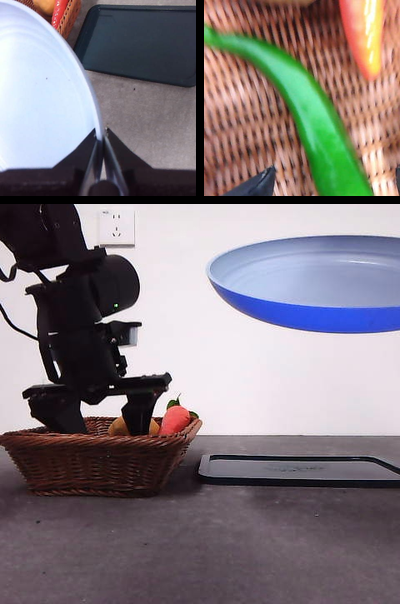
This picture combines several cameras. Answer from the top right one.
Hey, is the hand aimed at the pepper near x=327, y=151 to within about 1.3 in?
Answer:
yes
